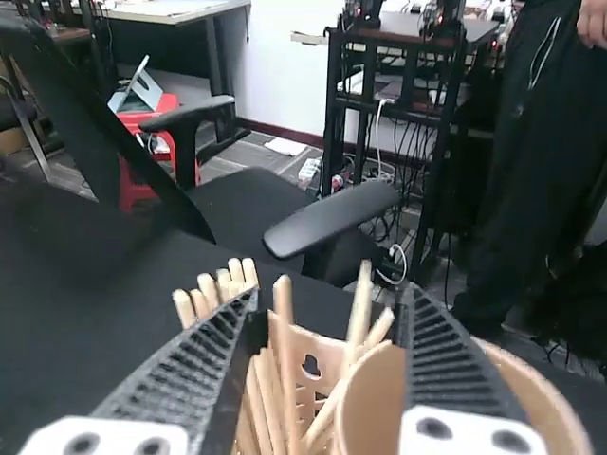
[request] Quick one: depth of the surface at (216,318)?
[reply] 10.9 cm.
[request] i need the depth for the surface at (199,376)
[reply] 9.0 cm.
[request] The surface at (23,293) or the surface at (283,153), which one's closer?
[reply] The surface at (23,293).
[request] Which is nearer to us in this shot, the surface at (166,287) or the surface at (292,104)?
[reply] The surface at (166,287).
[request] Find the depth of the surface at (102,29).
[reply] 167.3 cm.
